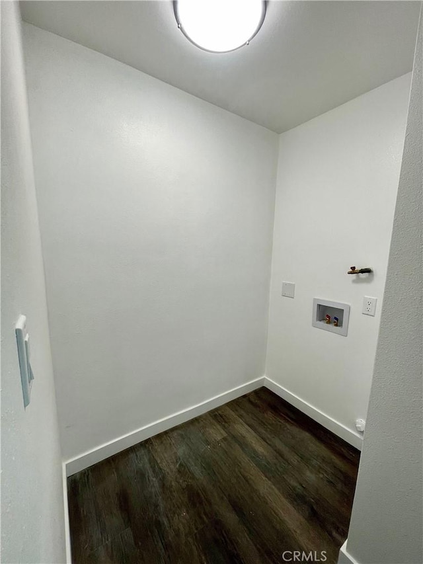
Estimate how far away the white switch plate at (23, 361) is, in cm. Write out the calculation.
Edges: (19, 315), (29, 404)
Real size ≈ 17.1 cm
Size in pixels = √((29 − 19)² + (404 − 315)²) = 90 px
Focal length ≈ 220 px
Depth = focal length × real size / size in pixels = 220 × 17.1 / 90 = 41.8 cm
